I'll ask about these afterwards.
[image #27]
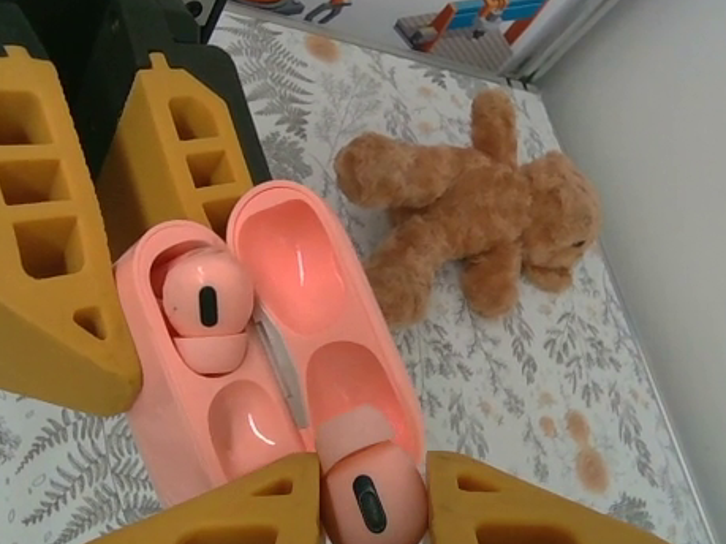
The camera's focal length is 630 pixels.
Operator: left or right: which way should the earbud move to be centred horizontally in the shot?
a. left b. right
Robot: b.
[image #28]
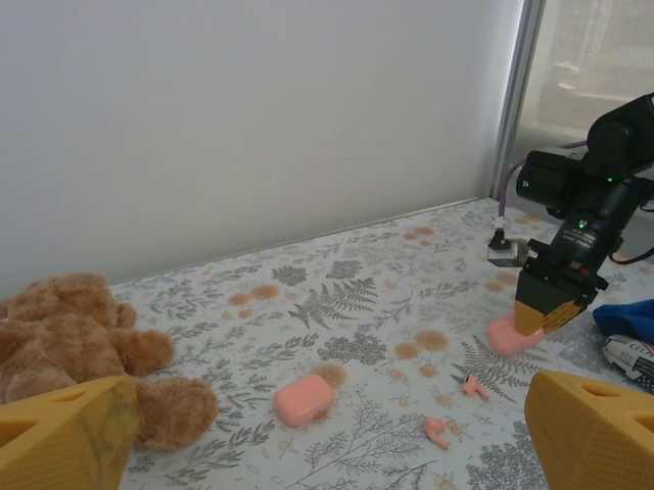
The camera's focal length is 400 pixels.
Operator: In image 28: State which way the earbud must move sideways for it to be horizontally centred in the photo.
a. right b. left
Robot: b.
